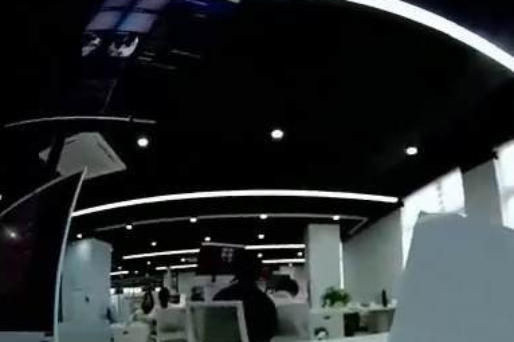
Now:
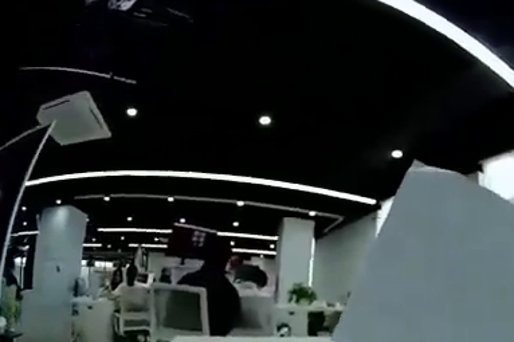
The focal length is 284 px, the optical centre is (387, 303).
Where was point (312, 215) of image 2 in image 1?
[336, 219]
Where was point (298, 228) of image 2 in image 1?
[324, 233]
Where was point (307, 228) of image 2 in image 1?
[333, 232]
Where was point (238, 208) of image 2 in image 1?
[261, 221]
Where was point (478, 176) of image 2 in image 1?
[494, 164]
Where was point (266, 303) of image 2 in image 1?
[301, 310]
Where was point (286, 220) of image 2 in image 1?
[311, 227]
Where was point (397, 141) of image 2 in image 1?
[410, 138]
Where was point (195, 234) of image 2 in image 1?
[223, 250]
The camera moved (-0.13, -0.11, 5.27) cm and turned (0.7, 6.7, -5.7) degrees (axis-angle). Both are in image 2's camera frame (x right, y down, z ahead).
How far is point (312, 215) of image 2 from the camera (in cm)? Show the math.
Match in image 1: (336, 219)
Lens distortion: too large to triangulate
Estimated depth ≈ 540.6 cm
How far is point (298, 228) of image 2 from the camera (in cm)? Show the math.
Match in image 1: (324, 233)
Lens distortion: too large to triangulate
Estimated depth ≈ 540.6 cm
